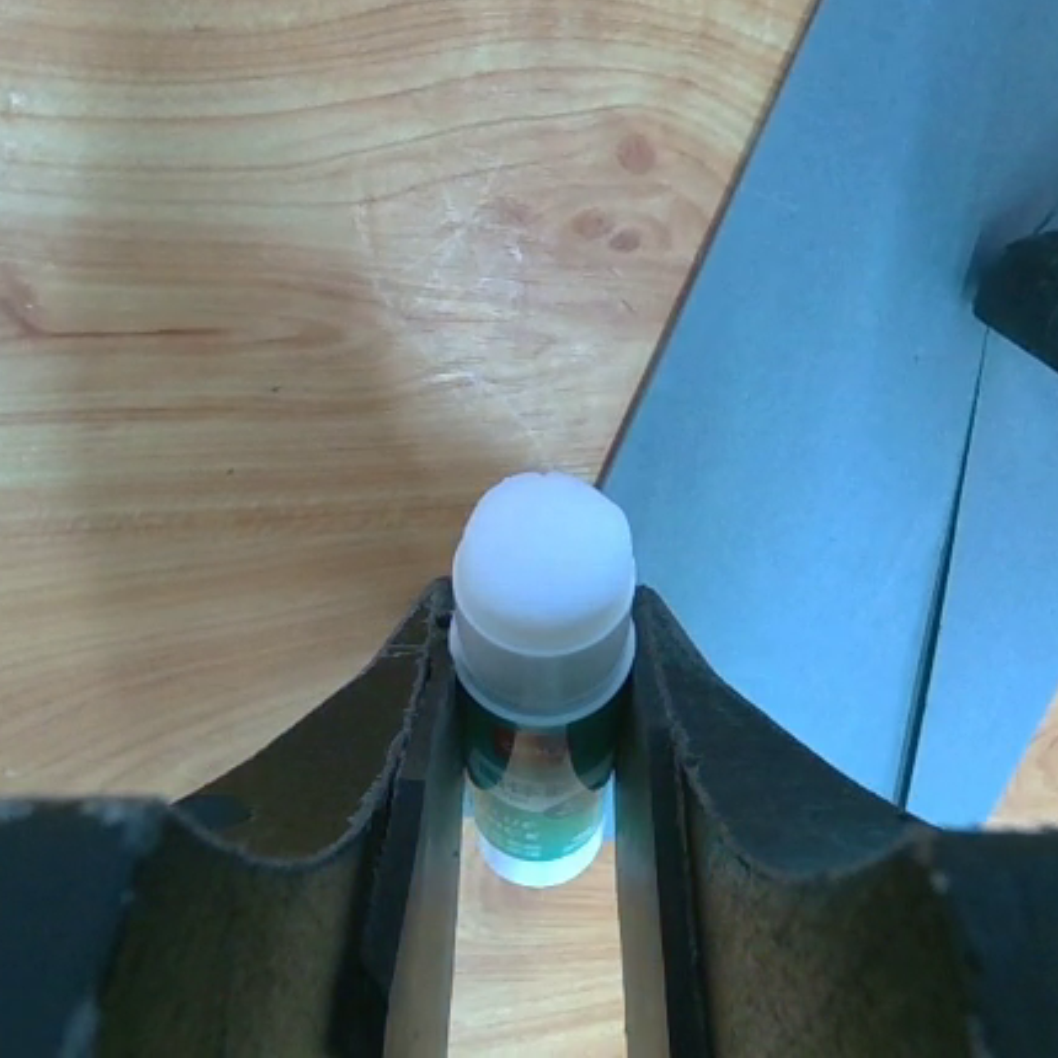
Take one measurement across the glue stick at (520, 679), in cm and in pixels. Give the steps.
Physical size ≈ 1.6 cm
Endpoints: (461, 679), (623, 679)
Size in pixels = 623 - 461 = 162 px
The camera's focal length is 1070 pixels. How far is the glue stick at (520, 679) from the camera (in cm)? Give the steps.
Depth = focal length × physical size / size in pixels = 1070 × 1.6 / 162 = 10.6 cm
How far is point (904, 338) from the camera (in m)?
0.164
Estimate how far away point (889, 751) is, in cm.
19.5
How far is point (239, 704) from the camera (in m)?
0.146
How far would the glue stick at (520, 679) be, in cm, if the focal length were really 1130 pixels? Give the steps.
Depth = focal length × physical size / size in pixels = 1130 × 1.6 / 162 = 11.2 cm
